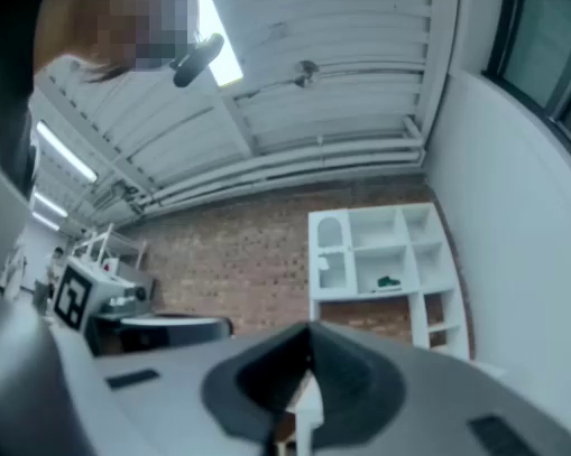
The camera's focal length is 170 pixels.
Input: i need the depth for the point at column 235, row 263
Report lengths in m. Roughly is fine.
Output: 1.69 m
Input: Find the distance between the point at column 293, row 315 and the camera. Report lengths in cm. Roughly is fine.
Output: 128 cm
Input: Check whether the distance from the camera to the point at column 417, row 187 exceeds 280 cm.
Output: No
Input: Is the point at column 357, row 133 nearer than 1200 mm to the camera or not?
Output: No
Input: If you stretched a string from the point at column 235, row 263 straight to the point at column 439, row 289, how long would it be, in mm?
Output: 1741 mm
